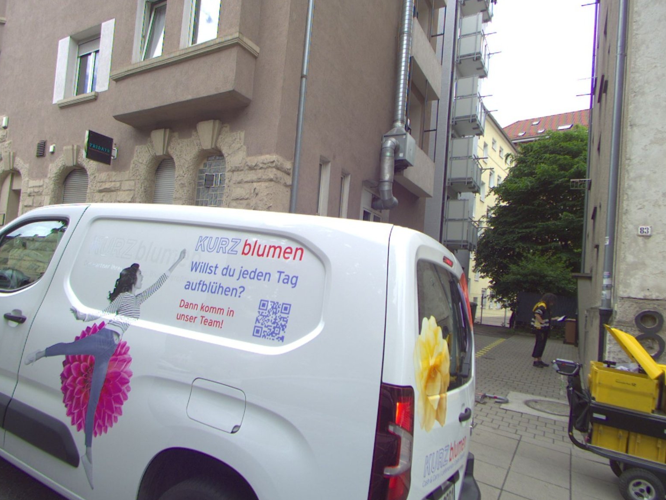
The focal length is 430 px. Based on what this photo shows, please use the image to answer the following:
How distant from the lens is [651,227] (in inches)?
199

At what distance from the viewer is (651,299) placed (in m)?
5.00

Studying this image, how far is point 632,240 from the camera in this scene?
5114 mm

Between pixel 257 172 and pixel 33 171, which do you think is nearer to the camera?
pixel 257 172

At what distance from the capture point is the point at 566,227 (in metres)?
21.3

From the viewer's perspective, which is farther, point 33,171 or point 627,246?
point 33,171

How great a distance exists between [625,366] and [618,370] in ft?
0.51

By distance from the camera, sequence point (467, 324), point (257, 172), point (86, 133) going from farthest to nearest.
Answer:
1. point (86, 133)
2. point (257, 172)
3. point (467, 324)

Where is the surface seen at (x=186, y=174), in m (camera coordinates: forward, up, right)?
(8.71, 1.50, -3.07)

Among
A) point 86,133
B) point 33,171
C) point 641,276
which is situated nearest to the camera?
point 641,276

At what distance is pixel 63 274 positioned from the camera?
233cm

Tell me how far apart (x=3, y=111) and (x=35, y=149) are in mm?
2602

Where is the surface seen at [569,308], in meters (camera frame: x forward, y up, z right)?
(18.30, -2.34, 9.66)

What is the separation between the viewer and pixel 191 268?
199 cm

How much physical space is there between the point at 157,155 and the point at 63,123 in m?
4.27

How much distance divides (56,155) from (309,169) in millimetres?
7596

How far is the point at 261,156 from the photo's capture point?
25.5ft

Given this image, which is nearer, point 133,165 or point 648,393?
point 648,393

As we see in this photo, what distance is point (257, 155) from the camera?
308 inches

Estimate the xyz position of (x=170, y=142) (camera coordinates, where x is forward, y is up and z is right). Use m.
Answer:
(9.05, 2.22, -3.52)

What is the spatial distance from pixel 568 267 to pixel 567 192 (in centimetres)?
356

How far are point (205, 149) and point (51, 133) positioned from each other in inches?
240

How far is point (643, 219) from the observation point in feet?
16.7
